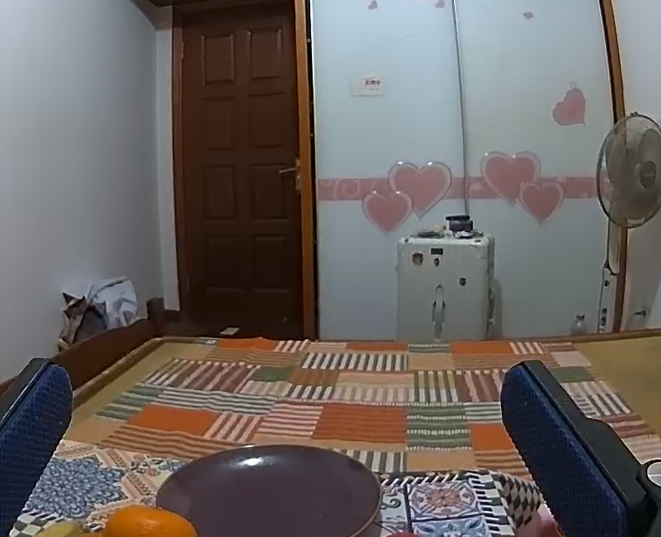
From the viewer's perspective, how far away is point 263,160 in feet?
9.653

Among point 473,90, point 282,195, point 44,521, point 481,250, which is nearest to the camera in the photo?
point 44,521

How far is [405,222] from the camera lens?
2.324 m

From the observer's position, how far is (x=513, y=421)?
0.110 meters

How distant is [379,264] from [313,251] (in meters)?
0.308

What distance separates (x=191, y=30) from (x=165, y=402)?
2595mm

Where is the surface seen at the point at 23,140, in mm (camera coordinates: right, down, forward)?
(-1211, -491, 1714)

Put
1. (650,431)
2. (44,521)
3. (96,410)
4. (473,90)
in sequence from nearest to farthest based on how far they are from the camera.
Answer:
1. (44,521)
2. (650,431)
3. (96,410)
4. (473,90)

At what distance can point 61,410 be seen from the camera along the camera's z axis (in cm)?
10.1

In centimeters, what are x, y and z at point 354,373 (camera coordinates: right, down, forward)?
(6.3, 27.0, 130.0)

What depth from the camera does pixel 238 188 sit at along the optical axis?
9.804ft

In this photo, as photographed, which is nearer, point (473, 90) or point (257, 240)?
point (473, 90)

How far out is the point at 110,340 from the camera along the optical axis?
1.300 m

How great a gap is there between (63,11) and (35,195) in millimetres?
884

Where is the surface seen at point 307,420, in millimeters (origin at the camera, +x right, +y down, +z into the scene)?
(-44, 317, 1033)

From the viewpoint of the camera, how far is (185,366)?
134.6 centimetres

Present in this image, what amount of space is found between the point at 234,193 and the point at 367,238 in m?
1.028

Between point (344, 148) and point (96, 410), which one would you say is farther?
point (344, 148)

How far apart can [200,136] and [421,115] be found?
4.671ft

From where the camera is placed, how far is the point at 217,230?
9.992 feet

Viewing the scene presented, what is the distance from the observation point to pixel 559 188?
219.3 centimetres

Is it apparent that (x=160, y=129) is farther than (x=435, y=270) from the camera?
Yes

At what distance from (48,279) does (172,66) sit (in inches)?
66.52
